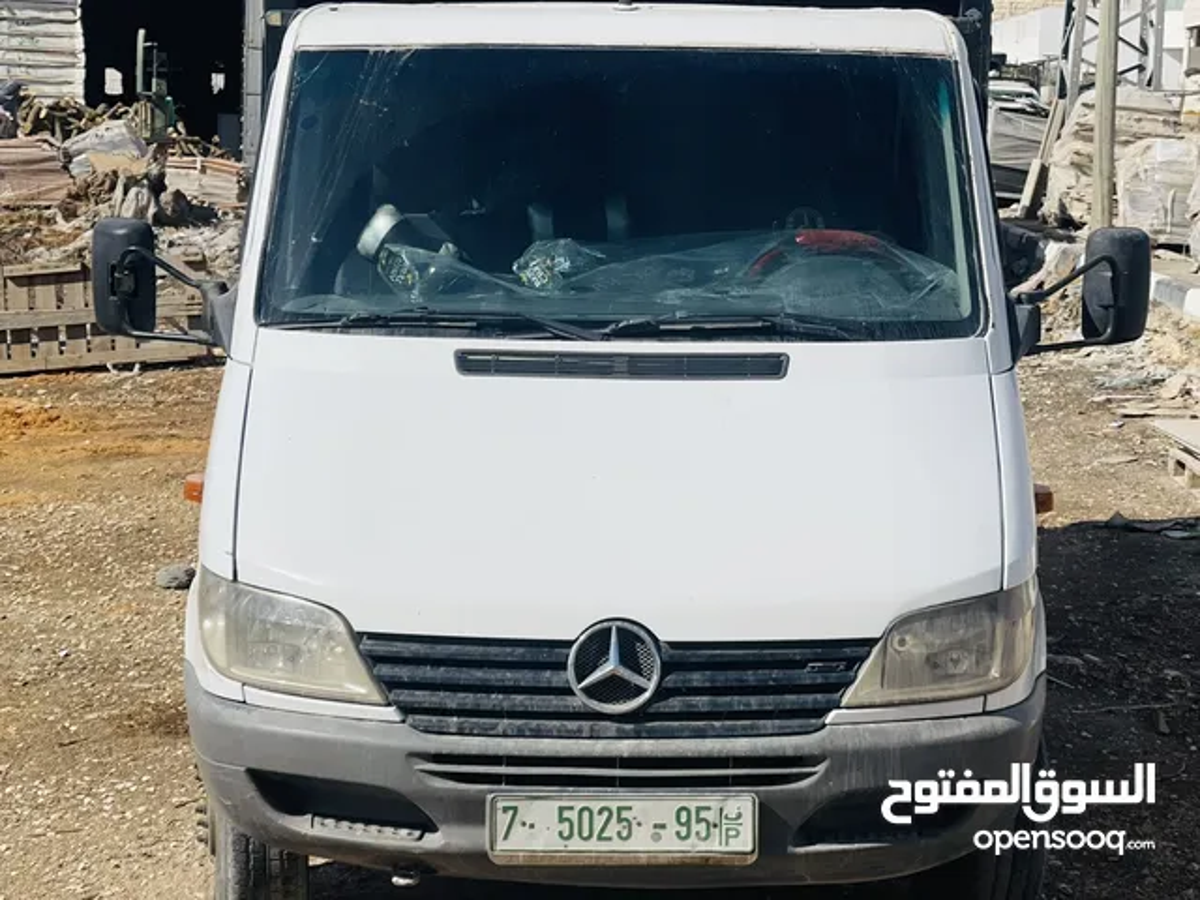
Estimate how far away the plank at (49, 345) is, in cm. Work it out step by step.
Edge pixels: (48, 326), (48, 365)
Real size ≈ 27.8 cm
Apparent size = 365 - 326 = 39 px
Focal length ≈ 2960 px
Depth = focal length * real size / apparent size = 2960 * 27.8 / 39 = 2109.9 cm
